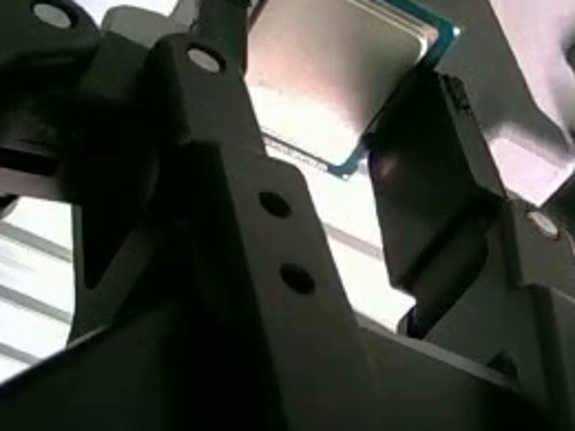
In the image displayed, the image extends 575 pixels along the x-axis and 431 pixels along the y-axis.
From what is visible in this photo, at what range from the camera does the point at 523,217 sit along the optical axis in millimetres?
122

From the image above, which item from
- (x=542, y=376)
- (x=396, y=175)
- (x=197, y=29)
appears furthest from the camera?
(x=396, y=175)

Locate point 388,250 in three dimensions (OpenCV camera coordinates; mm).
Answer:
(16, 5, 144)

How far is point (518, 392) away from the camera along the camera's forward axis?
0.092 m

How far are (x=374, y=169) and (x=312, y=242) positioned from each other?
7.3 centimetres

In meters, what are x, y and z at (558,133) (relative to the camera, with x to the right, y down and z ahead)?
(0.070, -0.021, 0.227)

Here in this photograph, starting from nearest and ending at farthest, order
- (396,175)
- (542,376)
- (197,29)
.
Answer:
1. (542,376)
2. (197,29)
3. (396,175)

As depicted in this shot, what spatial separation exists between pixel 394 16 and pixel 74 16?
0.058 metres

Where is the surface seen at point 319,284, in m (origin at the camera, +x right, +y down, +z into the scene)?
(0.003, 0.006, 0.082)

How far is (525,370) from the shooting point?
95 mm

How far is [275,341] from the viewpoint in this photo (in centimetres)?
7.3

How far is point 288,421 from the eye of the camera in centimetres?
6.7

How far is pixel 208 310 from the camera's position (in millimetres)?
80

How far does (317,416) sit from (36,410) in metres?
0.021

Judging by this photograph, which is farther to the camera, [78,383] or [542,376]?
[542,376]

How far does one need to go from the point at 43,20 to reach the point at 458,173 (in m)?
0.064

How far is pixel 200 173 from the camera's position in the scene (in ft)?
0.294

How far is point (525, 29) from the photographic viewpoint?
1.160 feet

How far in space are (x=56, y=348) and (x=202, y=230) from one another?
41.5cm

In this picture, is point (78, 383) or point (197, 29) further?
point (197, 29)

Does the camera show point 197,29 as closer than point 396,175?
Yes

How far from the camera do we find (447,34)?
14.8 centimetres

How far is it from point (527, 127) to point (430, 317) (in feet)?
0.352
